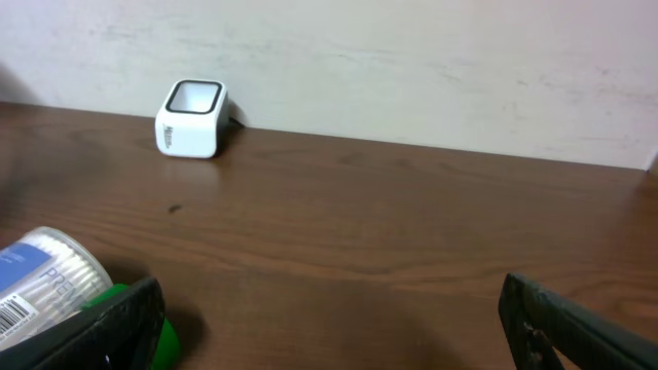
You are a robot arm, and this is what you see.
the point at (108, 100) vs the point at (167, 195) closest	point at (167, 195)
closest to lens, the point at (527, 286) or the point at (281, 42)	point at (527, 286)
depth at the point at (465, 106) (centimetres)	56.4
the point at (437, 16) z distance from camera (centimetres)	50.0
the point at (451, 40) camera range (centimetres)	51.5
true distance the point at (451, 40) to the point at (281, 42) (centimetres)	26.9
